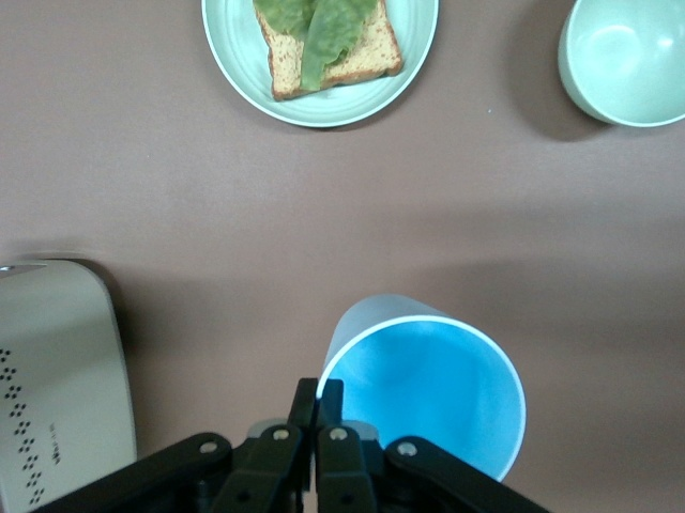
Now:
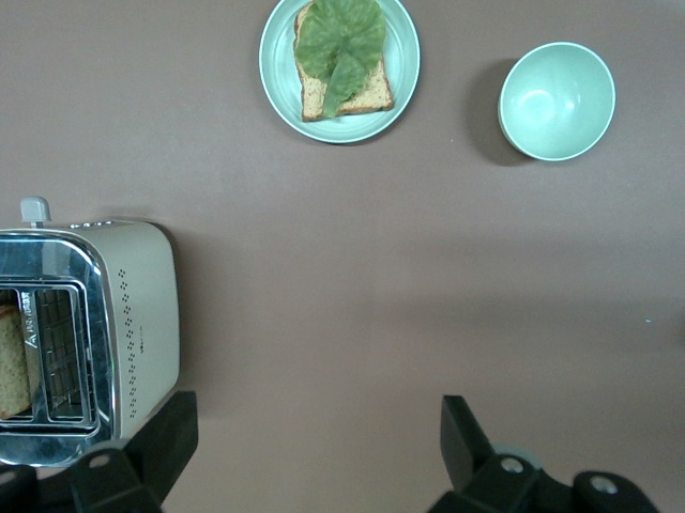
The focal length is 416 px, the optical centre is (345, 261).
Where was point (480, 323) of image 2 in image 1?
[543, 362]
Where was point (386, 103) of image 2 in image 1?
[393, 63]
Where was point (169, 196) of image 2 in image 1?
[101, 220]
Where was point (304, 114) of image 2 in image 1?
[275, 90]
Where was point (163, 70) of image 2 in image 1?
[71, 43]
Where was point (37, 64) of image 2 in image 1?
out of view
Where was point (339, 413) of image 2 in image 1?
hidden
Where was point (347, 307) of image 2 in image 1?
hidden
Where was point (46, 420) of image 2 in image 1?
out of view
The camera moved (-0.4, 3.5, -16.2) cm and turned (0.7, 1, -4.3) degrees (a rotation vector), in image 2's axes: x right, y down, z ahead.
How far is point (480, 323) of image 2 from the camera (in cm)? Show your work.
Same point in image 1: (543, 362)
Lens distortion: small
With the camera's turn undone = (543, 362) rotated by (-0.7, -1, 4.3) degrees = (527, 381)
Disparity in y = 381 − 323 = 58 px
Pixels from centre = 381 − 261 = 120 px
Depth = (focal length × move down − pixels from centre × move ahead) ÷ disparity = (416 × 3.5 − 120 × (-16.2)) ÷ 58 = (1456 − (-1944)) ÷ 58 = 3400 ÷ 58 = 58.6 cm
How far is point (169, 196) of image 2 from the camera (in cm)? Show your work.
Same point in image 1: (101, 220)
Lens distortion: small
With the camera's turn undone = (101, 220) rotated by (-0.7, -1, 4.3) degrees = (95, 206)
Disparity in x = 95 − 169 = -74 px
Pixels from centre = 95 − 345 = -250 px
Depth = (focal length × move right − pixels from centre × move ahead) ÷ disparity = (416 × (-0.4) − (-250) × (-16.2)) ÷ (-74) = (-166.4 − 4050) ÷ (-74) = -4216.4 ÷ (-74) = 57.0 cm
